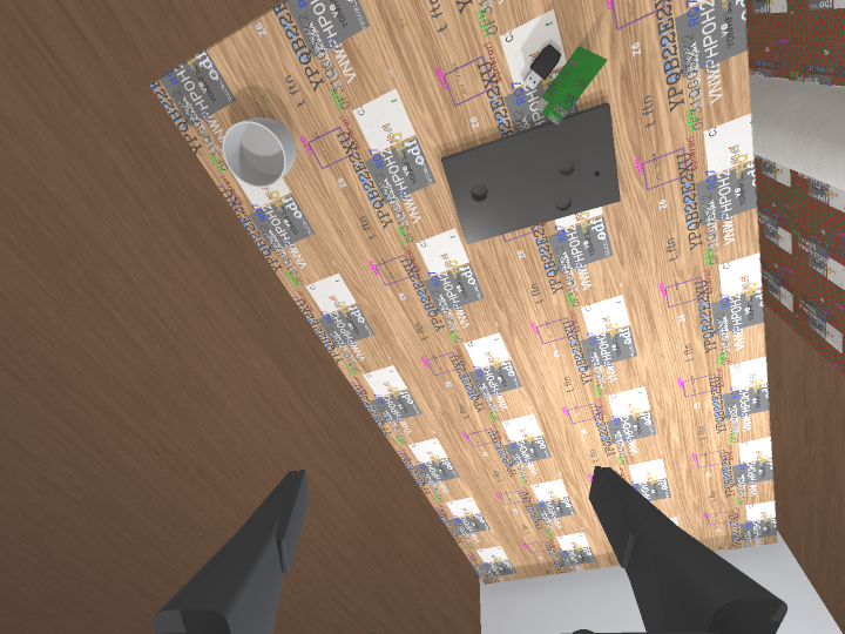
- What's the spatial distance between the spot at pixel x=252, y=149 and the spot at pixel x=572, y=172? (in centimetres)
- Roughly 33 cm.
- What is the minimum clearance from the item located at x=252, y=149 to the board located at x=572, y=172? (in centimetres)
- Roughly 15 cm.
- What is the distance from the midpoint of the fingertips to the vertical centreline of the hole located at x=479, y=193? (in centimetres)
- Roughly 4 cm.
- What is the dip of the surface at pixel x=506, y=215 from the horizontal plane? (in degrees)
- Roughly 0°.
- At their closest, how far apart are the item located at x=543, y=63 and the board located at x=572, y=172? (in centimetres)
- Roughly 3 cm.
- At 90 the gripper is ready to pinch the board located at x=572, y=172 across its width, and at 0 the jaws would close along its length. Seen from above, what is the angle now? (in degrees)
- Roughly 19°.
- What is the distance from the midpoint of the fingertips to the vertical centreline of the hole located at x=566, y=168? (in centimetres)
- Roughly 11 cm.
